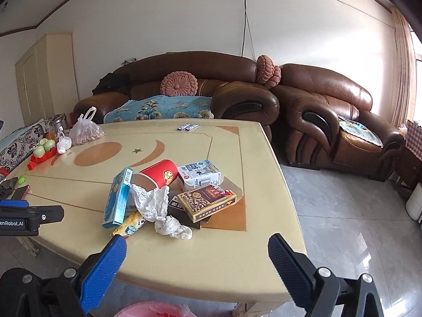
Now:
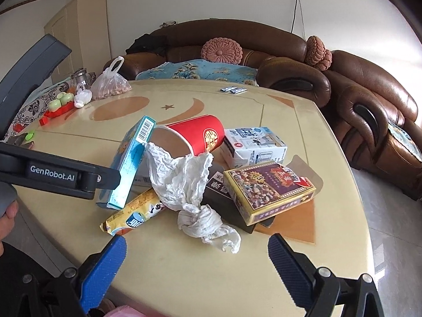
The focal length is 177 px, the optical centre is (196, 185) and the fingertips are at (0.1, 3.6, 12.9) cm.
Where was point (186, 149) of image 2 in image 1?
[153, 185]
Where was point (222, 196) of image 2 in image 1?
[178, 210]
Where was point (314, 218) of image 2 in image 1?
[245, 214]
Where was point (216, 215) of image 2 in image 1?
[175, 220]
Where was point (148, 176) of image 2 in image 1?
[134, 204]
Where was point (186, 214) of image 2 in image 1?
[159, 222]
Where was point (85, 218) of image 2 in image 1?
[96, 236]
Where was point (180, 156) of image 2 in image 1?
[151, 189]
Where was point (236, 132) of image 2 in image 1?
[185, 167]
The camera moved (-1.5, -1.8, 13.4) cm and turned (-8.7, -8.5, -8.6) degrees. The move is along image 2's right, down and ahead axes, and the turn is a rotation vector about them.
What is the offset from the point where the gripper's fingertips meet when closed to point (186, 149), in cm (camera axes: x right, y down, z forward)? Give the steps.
Match in image 1: (153, 185)
Lens distortion: small
Without the rotation = (153, 185) rotated by (8.7, 8.5, 8.6) degrees = (182, 154)
Disparity in y = 154 - 149 = 5 px, too small to triangulate
Depth by eye ~ 18.2 cm
Right of the camera = (x - centre x) * depth / focal length = (186 - 196) * 18.2 / 177 = -1.0 cm
Down from the camera = (y - centre y) * depth / focal length = (149 - 185) * 18.2 / 177 = -3.7 cm
Offset = (right, down, depth) - fingertips = (-1.0, -3.7, 18.2) - (0.1, 3.6, 12.9) = (-1.1, -7.3, 5.3) cm
Between the fingers? no
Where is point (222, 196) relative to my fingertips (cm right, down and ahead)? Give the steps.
Match in image 1: (178, 210)
Lens distortion: small
Without the rotation = (178, 210) rotated by (8.7, 8.5, 8.6) degrees = (203, 182)
Disparity in x = 203 - 222 = -19 px
Pixels from centre = 203 - 196 = 7 px
Depth = (focal length * move right - pixels from centre * move ahead) / disparity = (177 * (-1.5) - 7 * 13.4) / (-19) = (-265.5 - 93.8) / (-19) = -359.3 / (-19) = 18.9 cm
Right of the camera = (x - centre x) * depth / focal length = (222 - 196) * 18.9 / 177 = 2.8 cm
Down from the camera = (y - centre y) * depth / focal length = (196 - 185) * 18.9 / 177 = 1.2 cm
Offset = (right, down, depth) - fingertips = (2.8, 1.2, 18.9) - (0.1, 3.6, 12.9) = (2.7, -2.4, 6.0) cm
Between the fingers? no
